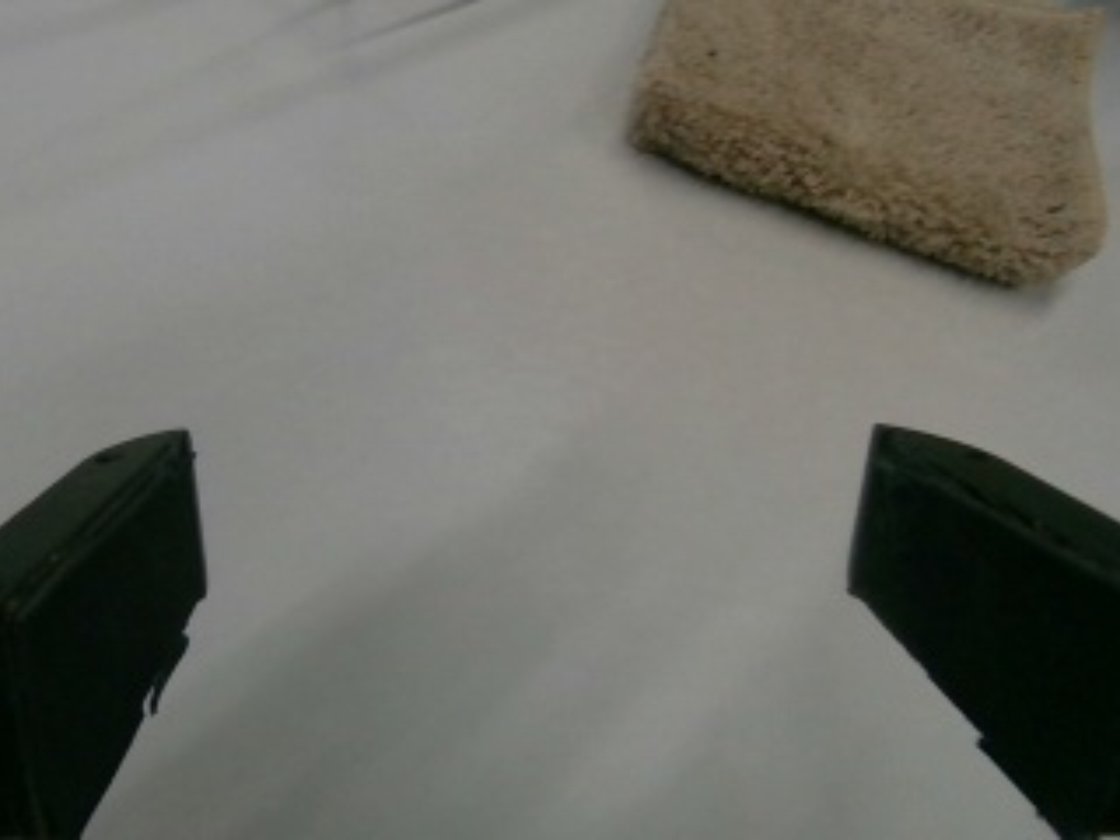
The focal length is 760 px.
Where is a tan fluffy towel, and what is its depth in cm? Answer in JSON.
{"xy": [887, 113], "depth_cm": 21.7}
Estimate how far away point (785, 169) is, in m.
0.206
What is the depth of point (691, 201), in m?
0.210
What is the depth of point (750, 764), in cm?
13.0
